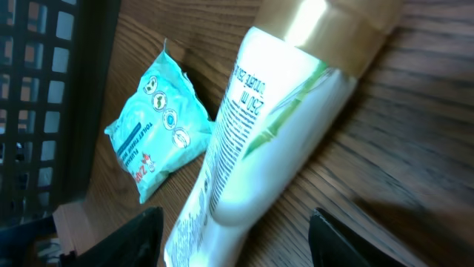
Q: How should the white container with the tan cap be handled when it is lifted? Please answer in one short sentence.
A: It should be gripped gently around its body so that its contents are not squeezed.
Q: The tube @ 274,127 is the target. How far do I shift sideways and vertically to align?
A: 1.5 centimeters right, 3.5 centimeters up
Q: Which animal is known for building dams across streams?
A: The beaver
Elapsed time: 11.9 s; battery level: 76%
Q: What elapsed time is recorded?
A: 11.9 seconds
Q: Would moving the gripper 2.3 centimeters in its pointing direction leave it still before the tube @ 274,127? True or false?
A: false
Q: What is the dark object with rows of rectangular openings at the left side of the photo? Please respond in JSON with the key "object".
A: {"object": "basket"}
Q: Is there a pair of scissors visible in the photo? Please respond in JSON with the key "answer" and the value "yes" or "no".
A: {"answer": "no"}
